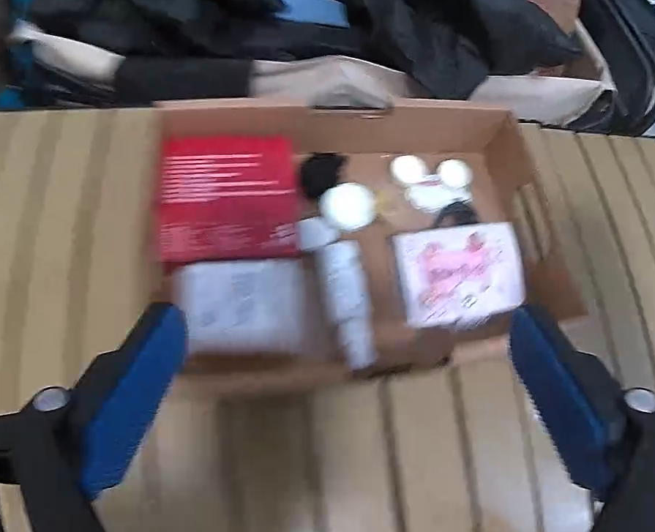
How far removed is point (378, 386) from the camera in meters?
0.33

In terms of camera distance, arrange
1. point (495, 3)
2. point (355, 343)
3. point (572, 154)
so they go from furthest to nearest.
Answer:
point (572, 154) > point (495, 3) > point (355, 343)

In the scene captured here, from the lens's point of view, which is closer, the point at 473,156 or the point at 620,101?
the point at 473,156

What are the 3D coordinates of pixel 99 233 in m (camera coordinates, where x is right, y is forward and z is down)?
(-0.189, 0.340, -0.021)

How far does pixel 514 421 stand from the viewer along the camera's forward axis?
33.6cm

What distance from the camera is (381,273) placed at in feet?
1.19

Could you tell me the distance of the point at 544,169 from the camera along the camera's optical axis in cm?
43.8

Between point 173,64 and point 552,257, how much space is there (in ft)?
1.31

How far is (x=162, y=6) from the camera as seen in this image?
381mm

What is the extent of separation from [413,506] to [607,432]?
0.924ft

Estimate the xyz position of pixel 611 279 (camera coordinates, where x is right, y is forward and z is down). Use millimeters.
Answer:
(290, 400, 26)

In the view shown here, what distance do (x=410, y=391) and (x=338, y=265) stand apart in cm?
11.3

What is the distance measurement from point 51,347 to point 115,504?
0.419ft

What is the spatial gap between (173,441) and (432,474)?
0.19 metres

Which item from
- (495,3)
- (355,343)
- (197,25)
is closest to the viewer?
(355,343)

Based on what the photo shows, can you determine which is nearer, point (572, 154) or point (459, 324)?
point (459, 324)

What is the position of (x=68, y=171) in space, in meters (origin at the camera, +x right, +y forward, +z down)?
(-0.235, 0.354, -0.075)

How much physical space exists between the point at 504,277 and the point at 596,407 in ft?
0.96

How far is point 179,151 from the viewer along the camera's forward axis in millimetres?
333

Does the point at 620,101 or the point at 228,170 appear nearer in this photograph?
the point at 228,170

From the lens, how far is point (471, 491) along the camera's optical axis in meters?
0.31

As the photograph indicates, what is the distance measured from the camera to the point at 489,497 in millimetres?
310

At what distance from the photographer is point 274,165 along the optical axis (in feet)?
1.12
